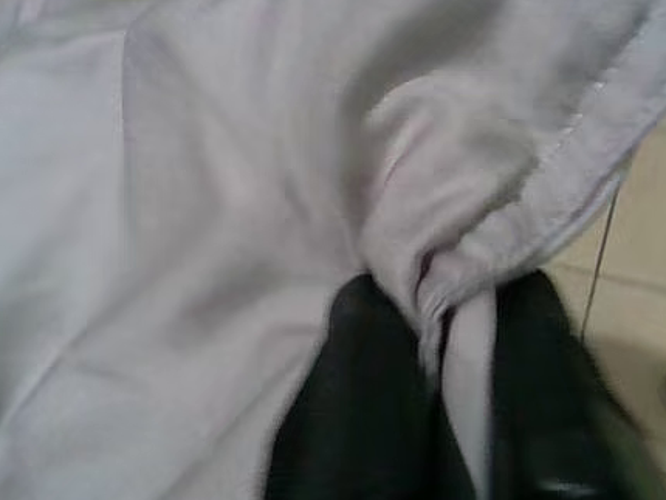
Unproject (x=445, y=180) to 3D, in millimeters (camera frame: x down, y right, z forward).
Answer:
(-9, 14, 78)

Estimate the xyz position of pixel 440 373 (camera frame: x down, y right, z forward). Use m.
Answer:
(0.013, 0.011, 0.066)

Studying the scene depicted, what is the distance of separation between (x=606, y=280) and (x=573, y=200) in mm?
706

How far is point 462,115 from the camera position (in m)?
0.081

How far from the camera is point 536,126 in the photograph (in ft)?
0.255

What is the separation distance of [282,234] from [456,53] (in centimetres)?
4.7

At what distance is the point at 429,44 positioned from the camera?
0.086 m

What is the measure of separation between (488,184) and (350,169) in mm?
22

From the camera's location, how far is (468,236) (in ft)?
0.246

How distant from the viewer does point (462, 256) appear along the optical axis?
0.240 ft

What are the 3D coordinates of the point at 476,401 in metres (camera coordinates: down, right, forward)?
(0.015, 0.014, 0.062)

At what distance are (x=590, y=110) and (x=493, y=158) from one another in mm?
14

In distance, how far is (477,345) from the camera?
0.065m

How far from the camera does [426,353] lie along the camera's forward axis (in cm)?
6.8

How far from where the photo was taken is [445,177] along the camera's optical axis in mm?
78

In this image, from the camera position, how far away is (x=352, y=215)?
0.092 m

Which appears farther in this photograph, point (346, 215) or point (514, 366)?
point (346, 215)
